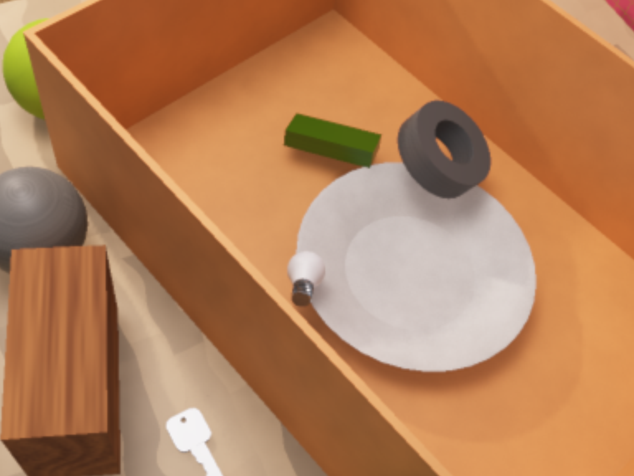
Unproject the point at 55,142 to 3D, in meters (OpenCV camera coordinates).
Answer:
(-0.168, -0.061, 0.478)

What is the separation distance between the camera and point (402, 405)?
1.471 ft

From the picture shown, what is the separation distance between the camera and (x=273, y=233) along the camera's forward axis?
499mm

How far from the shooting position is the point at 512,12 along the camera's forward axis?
1.616 feet

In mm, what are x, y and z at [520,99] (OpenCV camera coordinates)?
(134, -91, 525)

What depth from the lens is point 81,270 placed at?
384 mm

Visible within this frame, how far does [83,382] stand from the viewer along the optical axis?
35.2 cm

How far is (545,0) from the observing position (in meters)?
0.473

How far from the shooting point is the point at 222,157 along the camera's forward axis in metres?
0.526

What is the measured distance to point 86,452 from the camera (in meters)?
0.364

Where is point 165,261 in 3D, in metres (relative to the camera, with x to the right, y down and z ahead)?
(-0.088, 0.014, 0.436)

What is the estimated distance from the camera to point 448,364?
0.446 m
